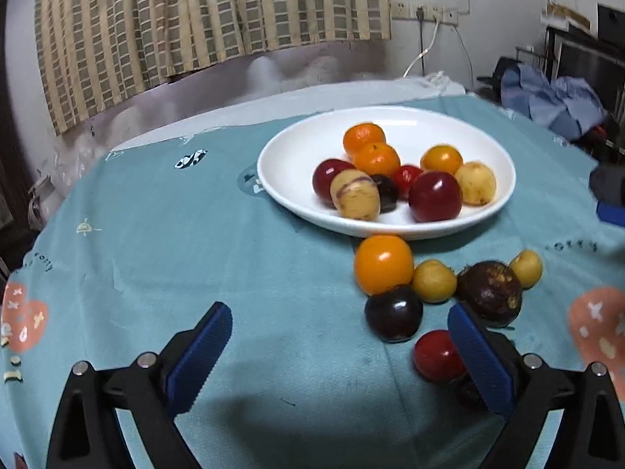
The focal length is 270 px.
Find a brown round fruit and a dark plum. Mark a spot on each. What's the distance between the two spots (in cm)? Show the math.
Brown round fruit: at (490, 293), depth ≈ 13.5 cm
Dark plum: at (393, 313), depth ≈ 13.5 cm
Gap in the image plane ≈ 5.8 cm
Depth gap = 13.5 - 13.5 = 0.0 cm
Straight-line distance = √(gap in the image plane² + depth gap²) = √(5.8² + 0.0²) = 5.8 cm
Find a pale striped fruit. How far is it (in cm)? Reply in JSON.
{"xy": [355, 194], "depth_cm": 17.6}
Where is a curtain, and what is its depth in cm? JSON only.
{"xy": [206, 12], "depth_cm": 58.6}
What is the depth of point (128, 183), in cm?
31.8
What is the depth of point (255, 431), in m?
0.106
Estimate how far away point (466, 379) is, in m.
0.112
